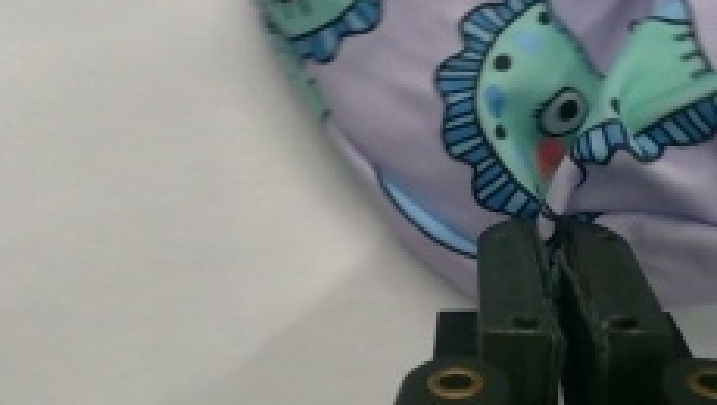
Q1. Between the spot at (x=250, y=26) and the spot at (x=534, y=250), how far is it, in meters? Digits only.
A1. 0.085

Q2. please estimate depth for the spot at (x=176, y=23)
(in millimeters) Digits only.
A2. 144

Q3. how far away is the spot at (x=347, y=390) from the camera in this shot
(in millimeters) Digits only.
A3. 109

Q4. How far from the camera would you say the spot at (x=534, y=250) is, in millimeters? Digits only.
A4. 84

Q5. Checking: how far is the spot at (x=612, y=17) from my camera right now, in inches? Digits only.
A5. 4.4

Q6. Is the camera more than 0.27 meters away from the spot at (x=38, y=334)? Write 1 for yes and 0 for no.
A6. 0

